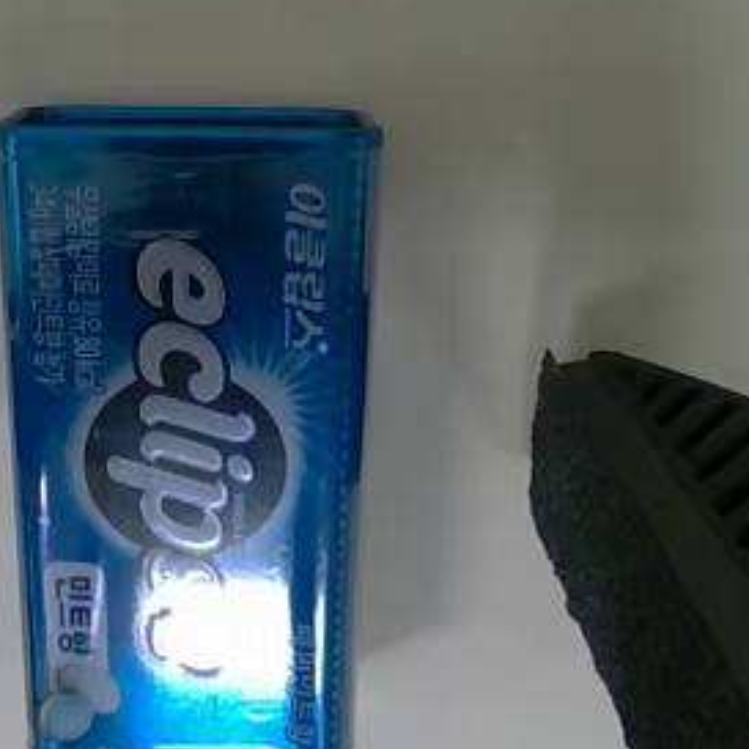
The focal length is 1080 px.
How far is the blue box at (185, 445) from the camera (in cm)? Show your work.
True span ≈ 3.7 cm
Edge pixels: (15, 445), (360, 445)
Apparent span = 360 - 15 = 345 px
Depth = focal length · true span / apparent span = 1080 · 3.7 / 345 = 11.6 cm
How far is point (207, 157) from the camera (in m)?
0.11
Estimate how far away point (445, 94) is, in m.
0.12
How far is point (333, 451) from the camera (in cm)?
11.4
